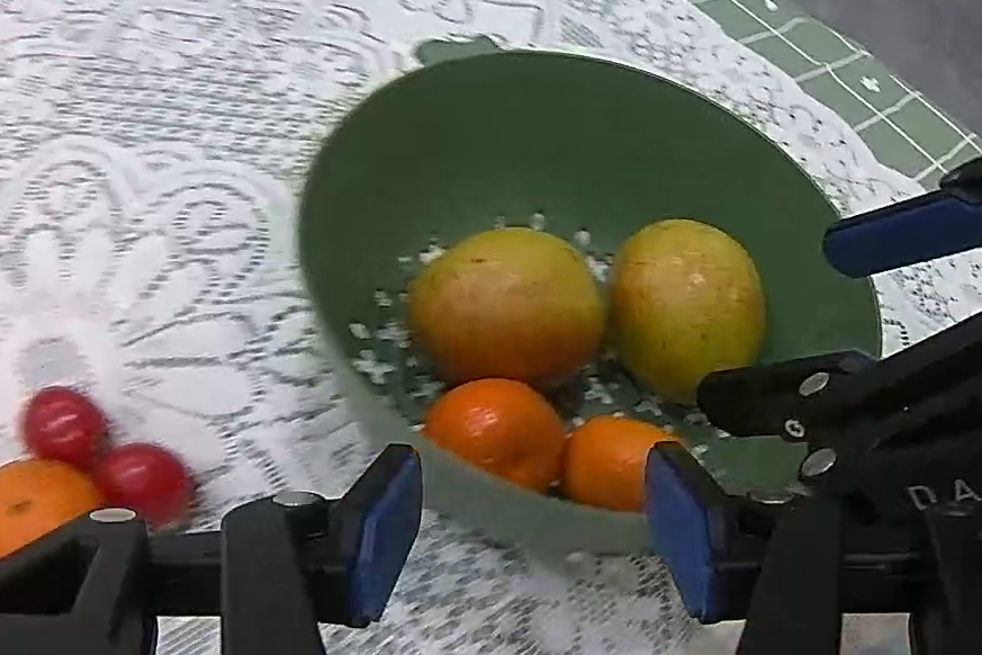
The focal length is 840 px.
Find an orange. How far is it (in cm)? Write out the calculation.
Pixel: (499, 428)
Edges: (441, 397), (560, 453)
Size in pixels = sqrt((560 - 441)^2 + (453 - 397)^2) = 132 px
True size ≈ 4.1 cm
Depth = focal length * true size / size in pixels = 840 * 4.1 / 132 = 26.1 cm
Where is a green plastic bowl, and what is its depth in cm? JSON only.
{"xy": [605, 149], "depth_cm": 35.1}
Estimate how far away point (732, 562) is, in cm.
10.1
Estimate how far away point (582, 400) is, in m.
0.323
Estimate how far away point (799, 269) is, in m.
0.315
